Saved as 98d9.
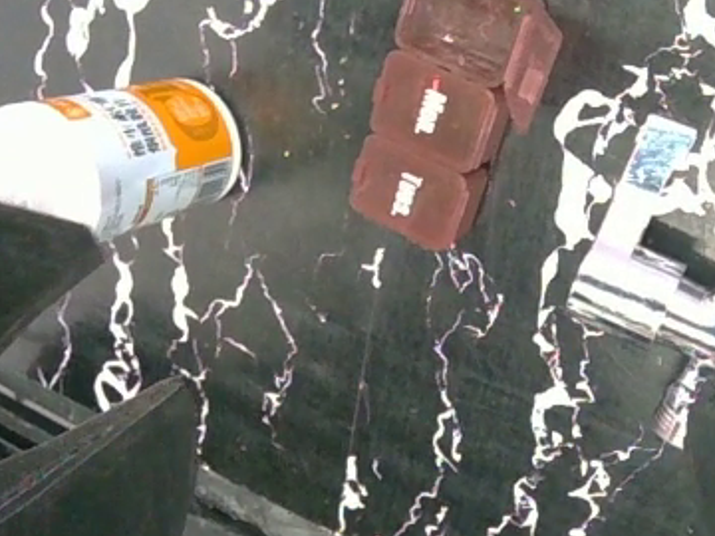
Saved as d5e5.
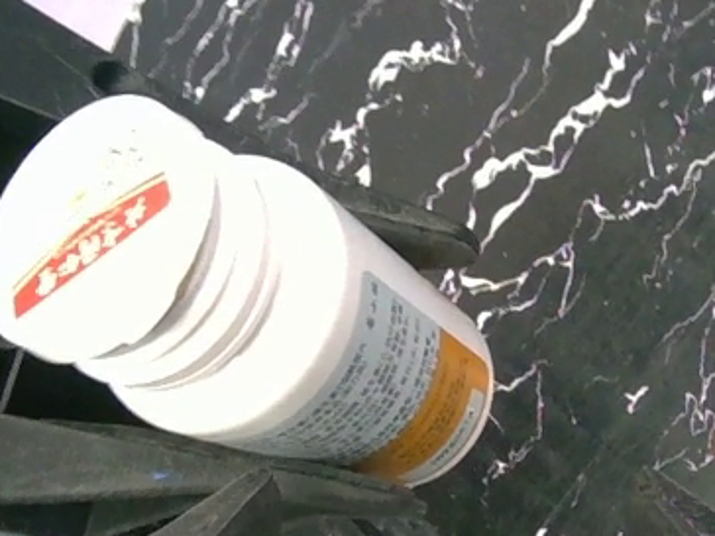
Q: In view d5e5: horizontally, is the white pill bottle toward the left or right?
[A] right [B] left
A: [B]
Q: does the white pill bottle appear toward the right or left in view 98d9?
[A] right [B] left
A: [B]
